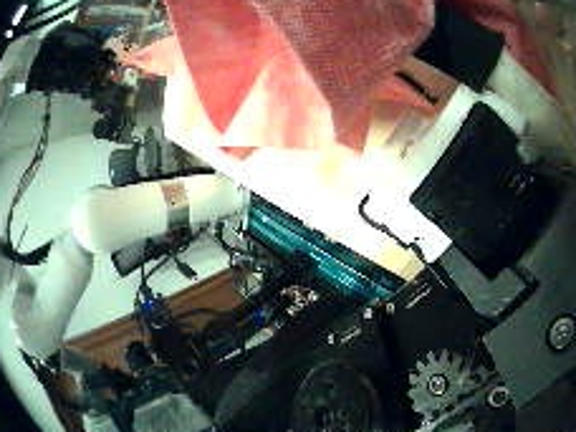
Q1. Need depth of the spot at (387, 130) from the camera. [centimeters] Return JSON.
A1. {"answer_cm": 15.9}

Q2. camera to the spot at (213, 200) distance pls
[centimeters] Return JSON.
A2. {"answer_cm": 35.7}

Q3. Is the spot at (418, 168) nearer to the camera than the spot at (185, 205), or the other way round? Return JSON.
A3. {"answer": "spot at (418, 168)"}

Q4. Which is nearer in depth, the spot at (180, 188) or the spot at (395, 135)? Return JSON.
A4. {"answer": "spot at (395, 135)"}

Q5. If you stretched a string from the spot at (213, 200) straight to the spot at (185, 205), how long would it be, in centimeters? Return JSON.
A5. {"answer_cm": 5.6}

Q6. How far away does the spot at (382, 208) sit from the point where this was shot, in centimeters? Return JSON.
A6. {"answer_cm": 18.5}

